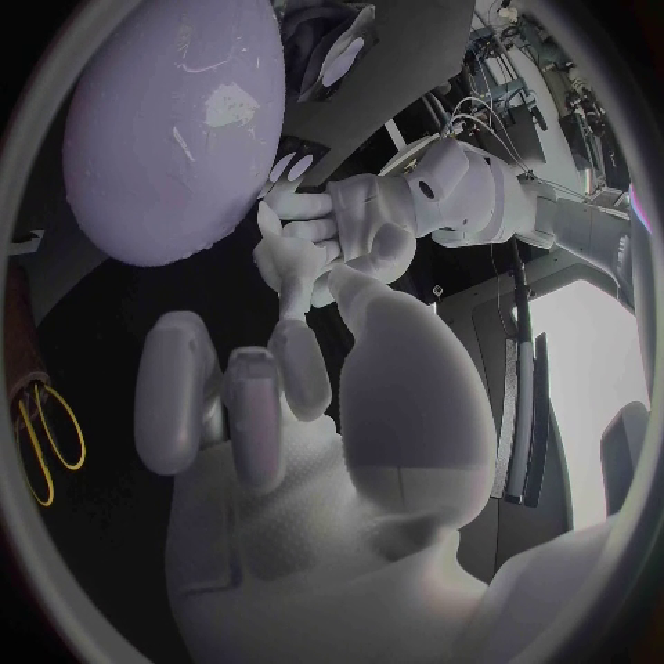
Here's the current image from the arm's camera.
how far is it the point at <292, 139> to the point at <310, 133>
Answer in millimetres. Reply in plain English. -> The estimated distance from the point at <310, 133> to the point at <292, 139> is 51 millimetres.
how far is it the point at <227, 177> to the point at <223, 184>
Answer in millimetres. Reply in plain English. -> The estimated distance from the point at <223, 184> to the point at <227, 177> is 4 millimetres.
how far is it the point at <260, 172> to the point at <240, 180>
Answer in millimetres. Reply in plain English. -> The estimated distance from the point at <240, 180> to the point at <260, 172> is 17 millimetres.
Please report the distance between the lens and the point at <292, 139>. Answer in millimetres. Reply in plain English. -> The camera sees the point at <292, 139> at a depth of 286 millimetres.
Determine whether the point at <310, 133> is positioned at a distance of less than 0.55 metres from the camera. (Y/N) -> Y
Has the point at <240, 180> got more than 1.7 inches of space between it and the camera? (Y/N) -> Y
